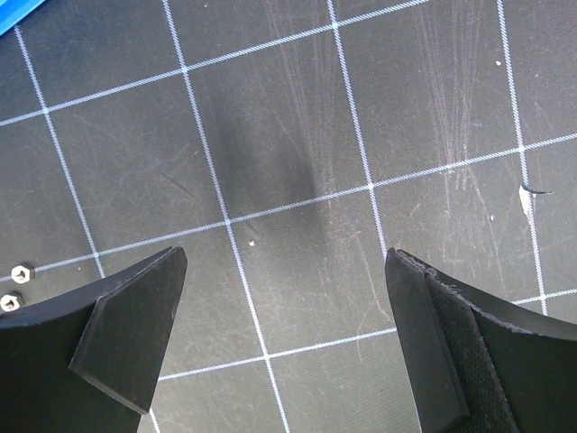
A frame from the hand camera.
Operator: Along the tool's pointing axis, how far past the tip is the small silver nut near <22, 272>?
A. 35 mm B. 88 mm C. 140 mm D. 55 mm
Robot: D
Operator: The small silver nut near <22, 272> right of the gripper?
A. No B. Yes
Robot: A
